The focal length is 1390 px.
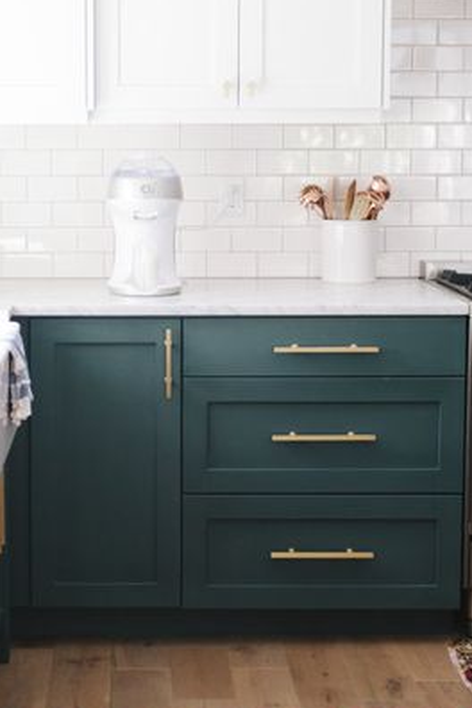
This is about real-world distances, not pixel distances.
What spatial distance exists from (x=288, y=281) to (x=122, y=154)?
25.5 inches

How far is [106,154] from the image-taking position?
4.28m

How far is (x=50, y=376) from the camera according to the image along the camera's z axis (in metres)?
3.73

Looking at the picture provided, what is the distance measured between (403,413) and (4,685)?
1.27 metres

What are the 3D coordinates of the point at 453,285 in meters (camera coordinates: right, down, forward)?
(0.63, -0.20, 4.11)

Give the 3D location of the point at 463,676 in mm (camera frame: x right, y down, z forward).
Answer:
(583, 827, 3696)

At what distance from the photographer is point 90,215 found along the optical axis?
4289mm

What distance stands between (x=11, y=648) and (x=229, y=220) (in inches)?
56.9

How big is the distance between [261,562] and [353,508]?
0.29 metres

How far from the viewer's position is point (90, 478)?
3.78 metres

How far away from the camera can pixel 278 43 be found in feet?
12.9

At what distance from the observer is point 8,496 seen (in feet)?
12.2

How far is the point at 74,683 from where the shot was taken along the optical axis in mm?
3586

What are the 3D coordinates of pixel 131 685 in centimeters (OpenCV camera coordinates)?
(-27, 84, 360)

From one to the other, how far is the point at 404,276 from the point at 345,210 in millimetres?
312

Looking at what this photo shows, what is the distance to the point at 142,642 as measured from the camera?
3.90 metres

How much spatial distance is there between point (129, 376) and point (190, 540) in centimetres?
48

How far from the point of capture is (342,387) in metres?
3.79
